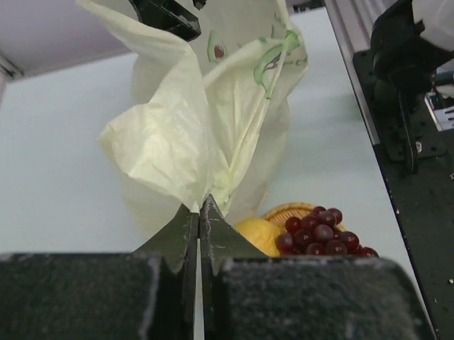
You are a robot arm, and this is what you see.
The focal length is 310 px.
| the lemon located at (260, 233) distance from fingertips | 21.6 cm |
